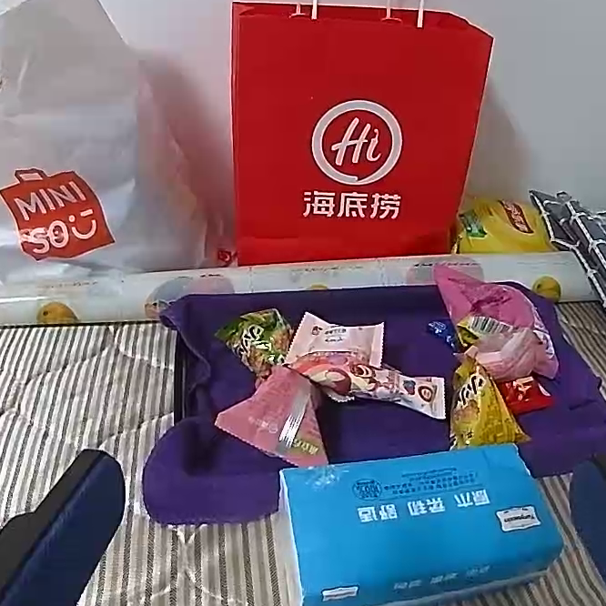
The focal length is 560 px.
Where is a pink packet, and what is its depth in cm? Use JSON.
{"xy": [273, 420], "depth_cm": 36.3}
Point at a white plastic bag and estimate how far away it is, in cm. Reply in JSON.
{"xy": [50, 153], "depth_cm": 40.1}
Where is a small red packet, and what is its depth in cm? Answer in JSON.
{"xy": [526, 396], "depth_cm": 43.8}
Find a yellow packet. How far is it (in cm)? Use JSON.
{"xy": [480, 412], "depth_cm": 38.7}
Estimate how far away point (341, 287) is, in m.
0.52
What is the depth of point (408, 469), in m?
0.32
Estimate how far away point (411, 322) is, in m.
0.53
